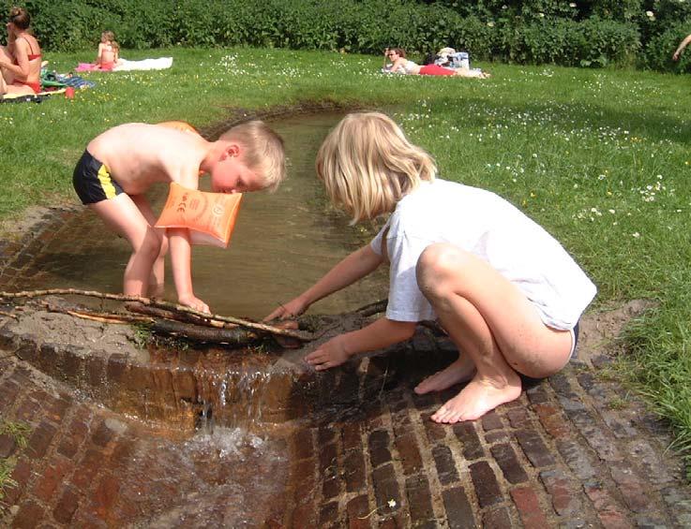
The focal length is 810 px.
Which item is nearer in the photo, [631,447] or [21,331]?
[631,447]

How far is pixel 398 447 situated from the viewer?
3422mm

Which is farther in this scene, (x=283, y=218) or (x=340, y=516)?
(x=283, y=218)

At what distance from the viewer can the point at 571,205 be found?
6.25 metres

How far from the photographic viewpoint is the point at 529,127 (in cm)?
1016

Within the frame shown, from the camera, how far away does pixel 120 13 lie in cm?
2377

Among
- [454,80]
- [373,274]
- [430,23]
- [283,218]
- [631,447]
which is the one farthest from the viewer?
[430,23]

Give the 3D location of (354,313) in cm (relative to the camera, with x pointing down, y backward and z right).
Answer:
(26, -442, 5)

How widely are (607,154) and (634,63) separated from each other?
1575 centimetres

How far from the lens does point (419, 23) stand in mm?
23359

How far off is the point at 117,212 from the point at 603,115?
8.79 metres

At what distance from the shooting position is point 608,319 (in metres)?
4.20

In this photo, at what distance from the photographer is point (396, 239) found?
3309 mm

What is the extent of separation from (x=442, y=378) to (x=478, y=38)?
67.6 feet

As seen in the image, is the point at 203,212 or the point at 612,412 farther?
the point at 203,212

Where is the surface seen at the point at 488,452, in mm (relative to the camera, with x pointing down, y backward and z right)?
(744, -3211, 566)

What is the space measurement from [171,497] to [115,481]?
0.25m

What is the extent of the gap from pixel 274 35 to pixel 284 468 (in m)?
20.5

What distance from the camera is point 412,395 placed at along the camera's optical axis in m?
3.81

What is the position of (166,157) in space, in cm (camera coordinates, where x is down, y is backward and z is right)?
(-60, -459, -101)

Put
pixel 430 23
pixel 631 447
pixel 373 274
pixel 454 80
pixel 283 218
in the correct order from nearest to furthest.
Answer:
pixel 631 447 → pixel 373 274 → pixel 283 218 → pixel 454 80 → pixel 430 23

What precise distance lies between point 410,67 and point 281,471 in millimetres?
15568

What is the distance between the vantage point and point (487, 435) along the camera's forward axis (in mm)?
3332
